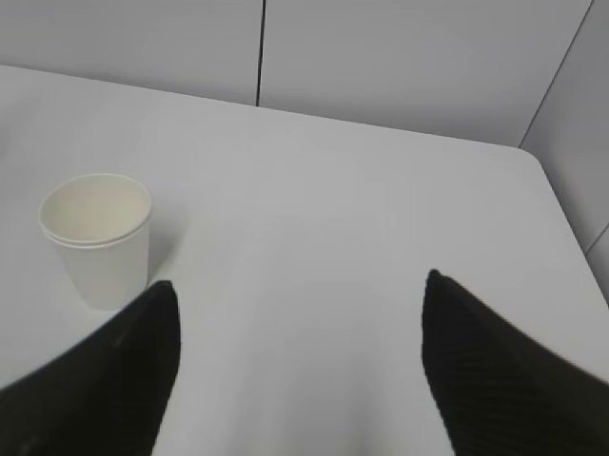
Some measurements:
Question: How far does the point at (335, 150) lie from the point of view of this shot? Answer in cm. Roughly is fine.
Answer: 58 cm or so.

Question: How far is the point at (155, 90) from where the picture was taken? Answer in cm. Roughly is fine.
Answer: It's 62 cm away.

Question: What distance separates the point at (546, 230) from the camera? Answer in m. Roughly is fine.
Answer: About 0.52 m from the camera.

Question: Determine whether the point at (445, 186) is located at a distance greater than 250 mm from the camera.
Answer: Yes.

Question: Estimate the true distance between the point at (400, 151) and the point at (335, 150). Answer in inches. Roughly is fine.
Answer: I'd say 3 in.

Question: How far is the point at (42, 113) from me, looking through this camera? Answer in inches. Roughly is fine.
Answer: It's 22 in away.

